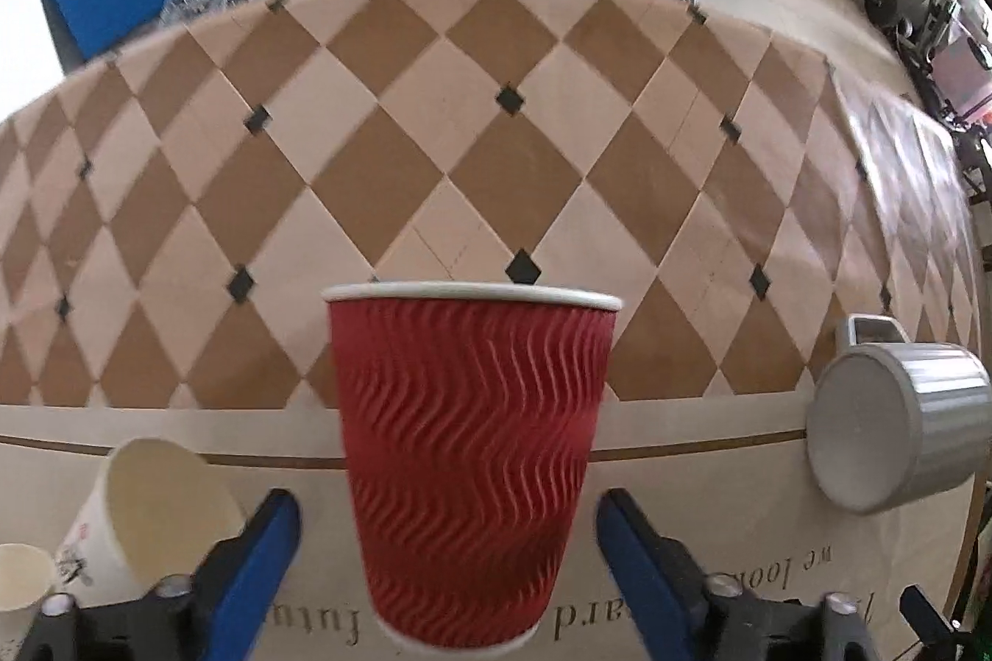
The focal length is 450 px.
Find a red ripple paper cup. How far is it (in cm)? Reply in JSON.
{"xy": [469, 391], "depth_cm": 9.9}
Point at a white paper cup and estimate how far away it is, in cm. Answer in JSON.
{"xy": [158, 507], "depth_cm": 14.1}
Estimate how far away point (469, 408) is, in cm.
10.0
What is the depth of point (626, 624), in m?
0.182
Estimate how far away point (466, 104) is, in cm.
18.3
